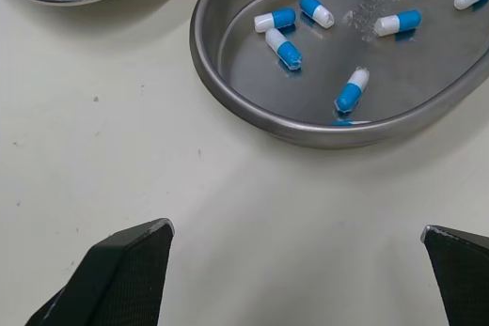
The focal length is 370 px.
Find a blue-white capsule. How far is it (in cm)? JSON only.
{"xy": [406, 21], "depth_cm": 15.8}
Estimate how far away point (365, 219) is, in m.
0.142
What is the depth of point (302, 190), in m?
0.148
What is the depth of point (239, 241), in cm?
14.3
